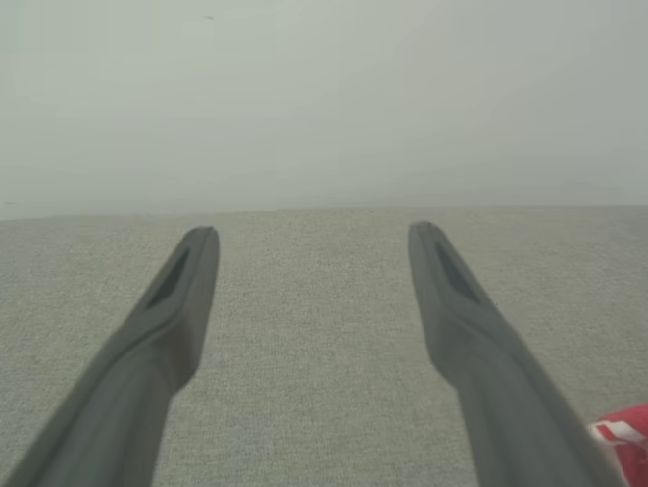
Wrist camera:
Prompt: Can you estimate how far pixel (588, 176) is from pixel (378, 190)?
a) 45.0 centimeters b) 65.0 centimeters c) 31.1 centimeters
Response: c) 31.1 centimeters

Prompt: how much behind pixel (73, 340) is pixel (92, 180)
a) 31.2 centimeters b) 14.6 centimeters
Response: a) 31.2 centimeters

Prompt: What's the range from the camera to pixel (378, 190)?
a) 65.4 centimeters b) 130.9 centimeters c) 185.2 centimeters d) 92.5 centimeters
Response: a) 65.4 centimeters

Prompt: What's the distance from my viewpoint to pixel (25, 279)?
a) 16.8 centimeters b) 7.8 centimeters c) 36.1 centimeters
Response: c) 36.1 centimeters

